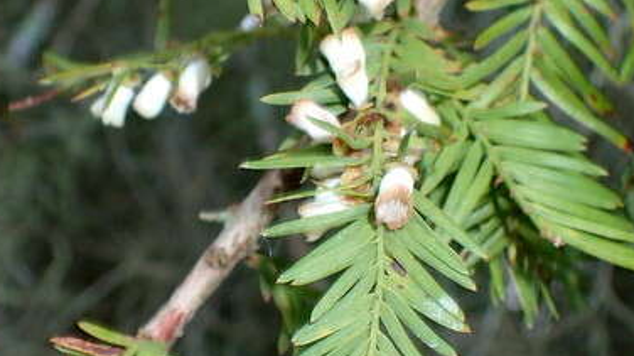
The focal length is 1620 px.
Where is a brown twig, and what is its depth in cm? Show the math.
Location: (214, 262)
Edge pixels: (157, 338), (279, 174)
Size in the image = √((279 - 157)² + (338 - 174)²) = 204 px
Actual size ≈ 2.7 cm
Distance = focal length × actual size / size in the image = 1620 × 2.7 / 204 = 21.4 cm
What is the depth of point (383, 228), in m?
0.191
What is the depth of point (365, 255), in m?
0.191
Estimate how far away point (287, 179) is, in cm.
20.9
